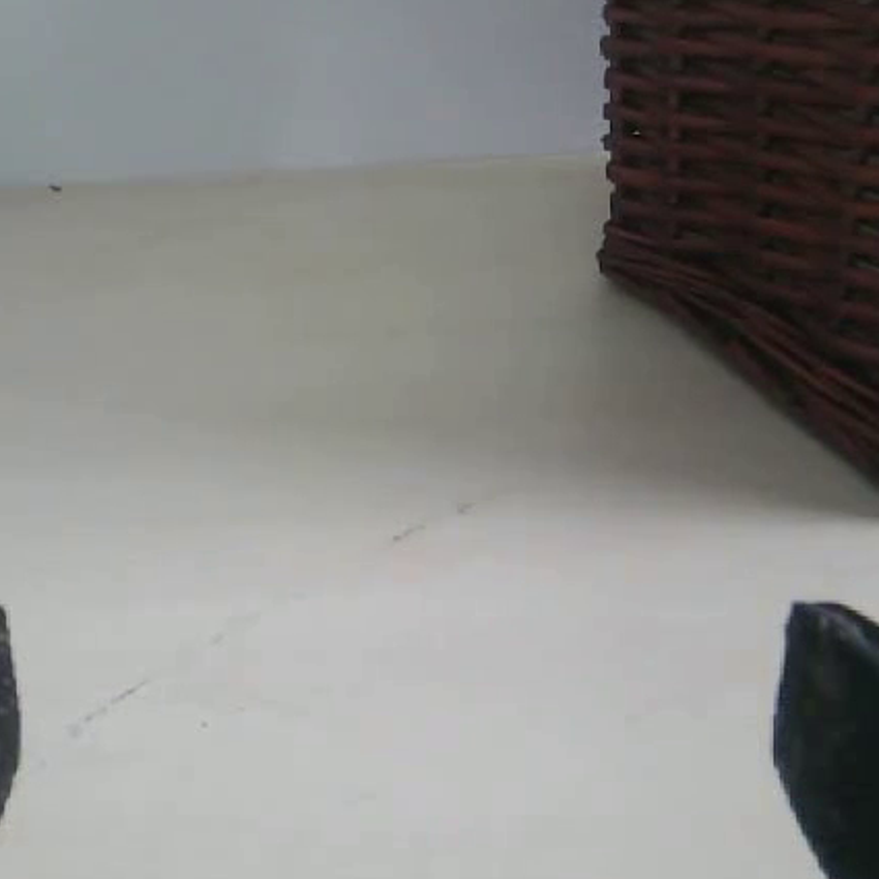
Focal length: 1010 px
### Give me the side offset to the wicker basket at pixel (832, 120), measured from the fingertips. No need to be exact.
right 16 centimeters

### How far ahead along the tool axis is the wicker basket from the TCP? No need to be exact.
29 centimeters

